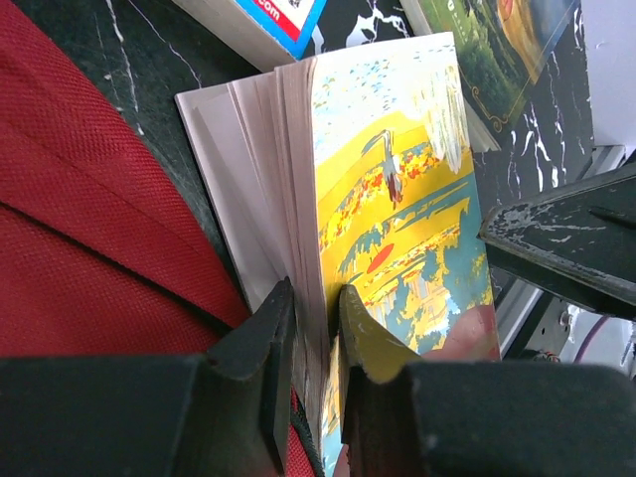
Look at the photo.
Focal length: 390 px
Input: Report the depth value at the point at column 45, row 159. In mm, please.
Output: 94 millimetres
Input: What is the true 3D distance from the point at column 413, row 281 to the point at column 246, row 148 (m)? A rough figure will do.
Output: 0.09 metres
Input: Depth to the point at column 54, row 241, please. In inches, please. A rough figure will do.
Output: 4 inches
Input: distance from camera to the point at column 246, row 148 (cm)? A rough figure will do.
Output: 12 centimetres
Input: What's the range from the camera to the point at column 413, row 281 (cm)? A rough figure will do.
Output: 16 centimetres
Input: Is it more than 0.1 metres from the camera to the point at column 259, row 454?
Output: no
